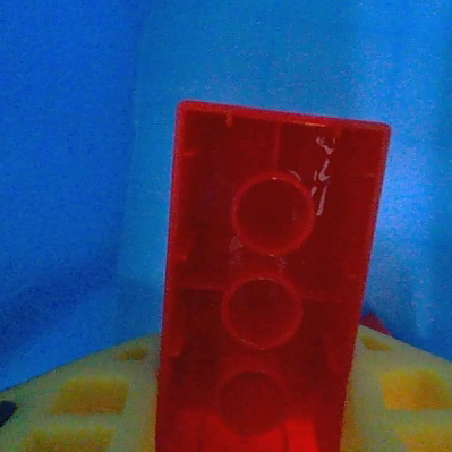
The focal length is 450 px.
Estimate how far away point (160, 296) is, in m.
0.155
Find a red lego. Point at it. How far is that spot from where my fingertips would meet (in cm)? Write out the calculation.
Where the fingertips would meet: at (248, 352), depth ~ 9.3 cm
Red lego: at (276, 189), depth ~ 6.4 cm
Ahead = object depth - fingertip depth = 6.4 - 9.3 = -2.9 cm
Right of the fingertips ~ 0.4 cm
Down from the fingertips ~ -3.4 cm
Distance = sqrt(ahead**2 + right**2 + down**2) = sqrt((-2.9)**2 + 0.4**2 + (-3.4)**2) = 4.5 cm
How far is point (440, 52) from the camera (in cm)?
14.2
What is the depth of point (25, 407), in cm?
6.1
